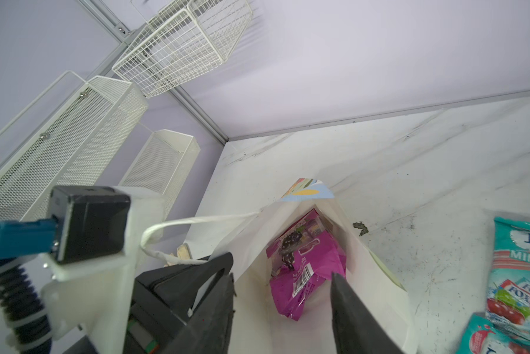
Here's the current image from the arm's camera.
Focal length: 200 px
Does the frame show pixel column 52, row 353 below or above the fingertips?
Below.
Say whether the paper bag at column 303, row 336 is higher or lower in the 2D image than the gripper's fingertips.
Lower.
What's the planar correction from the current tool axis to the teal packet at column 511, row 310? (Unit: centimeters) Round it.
Right by 30 cm, down by 18 cm.
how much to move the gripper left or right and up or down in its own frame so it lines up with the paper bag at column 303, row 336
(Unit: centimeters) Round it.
Right by 3 cm, down by 24 cm.
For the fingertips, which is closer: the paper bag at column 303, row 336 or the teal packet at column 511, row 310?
Nearer: the paper bag
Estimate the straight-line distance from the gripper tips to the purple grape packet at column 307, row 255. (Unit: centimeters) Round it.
Approximately 23 cm.
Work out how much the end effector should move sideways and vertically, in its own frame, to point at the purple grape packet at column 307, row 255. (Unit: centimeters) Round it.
Right by 4 cm, down by 15 cm.
